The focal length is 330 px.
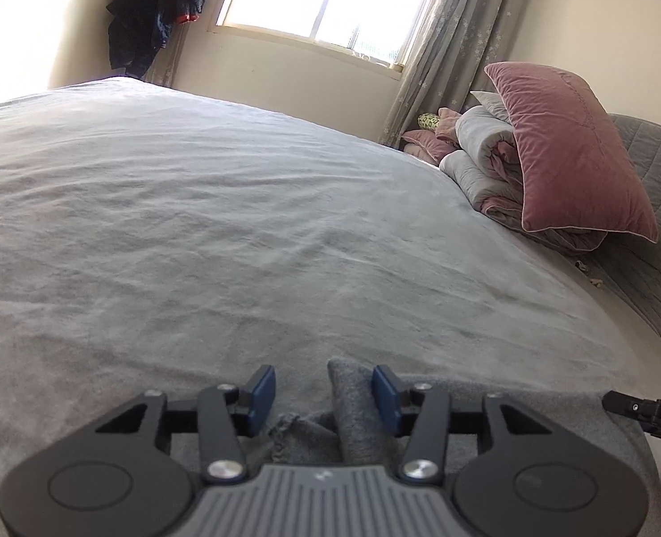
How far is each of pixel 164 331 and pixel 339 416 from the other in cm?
10.1

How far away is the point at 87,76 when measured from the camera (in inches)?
51.94

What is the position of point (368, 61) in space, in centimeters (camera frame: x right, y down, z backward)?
(26.2, -140.7, -194.2)

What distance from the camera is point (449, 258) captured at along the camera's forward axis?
408 millimetres

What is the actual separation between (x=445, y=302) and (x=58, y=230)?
342 millimetres

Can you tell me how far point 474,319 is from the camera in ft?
0.968

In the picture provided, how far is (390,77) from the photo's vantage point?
198.7 centimetres

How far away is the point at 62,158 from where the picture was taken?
29.9 cm

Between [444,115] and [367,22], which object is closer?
[444,115]

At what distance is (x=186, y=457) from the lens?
10.7 centimetres

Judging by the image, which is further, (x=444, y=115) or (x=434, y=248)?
(x=444, y=115)

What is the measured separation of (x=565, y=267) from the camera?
2.228ft

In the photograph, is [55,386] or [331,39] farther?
[331,39]

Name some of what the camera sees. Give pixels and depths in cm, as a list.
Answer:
- grey knitted garment (352,407): 13.5 cm
- grey curtain (441,46): 172.3 cm
- bed (219,228): 27.4 cm

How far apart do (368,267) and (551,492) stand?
0.867ft

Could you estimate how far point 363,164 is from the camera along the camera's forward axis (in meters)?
0.761

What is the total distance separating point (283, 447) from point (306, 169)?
0.485 meters

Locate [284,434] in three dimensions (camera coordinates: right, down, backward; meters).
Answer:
(-0.019, 0.069, -0.127)
